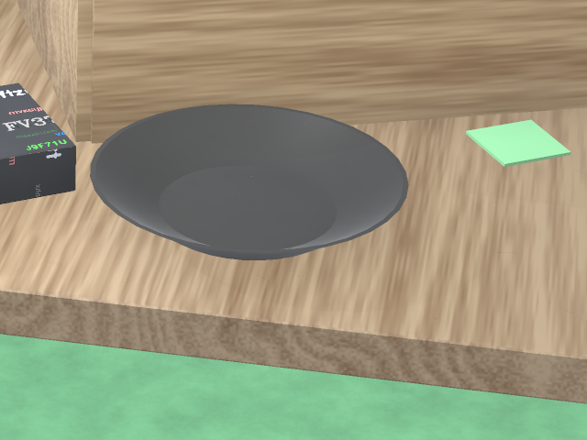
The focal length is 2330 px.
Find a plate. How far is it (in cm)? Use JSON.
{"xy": [249, 180], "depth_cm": 133.3}
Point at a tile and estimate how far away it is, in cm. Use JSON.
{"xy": [517, 143], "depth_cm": 139.9}
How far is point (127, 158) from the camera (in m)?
1.320
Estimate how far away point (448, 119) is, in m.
1.427
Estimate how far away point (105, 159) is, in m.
1.305
